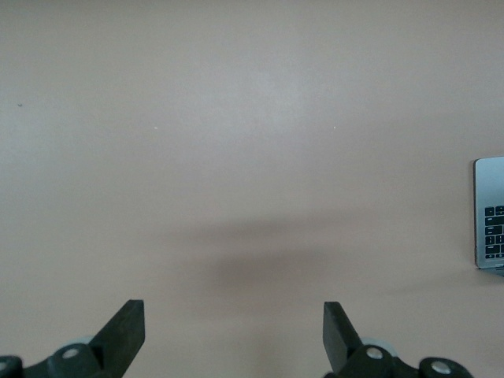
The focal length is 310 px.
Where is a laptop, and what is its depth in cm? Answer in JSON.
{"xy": [489, 168], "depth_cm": 55.4}
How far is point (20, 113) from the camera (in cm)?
56.9
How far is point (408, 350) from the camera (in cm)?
60.4
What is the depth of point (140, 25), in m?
0.543
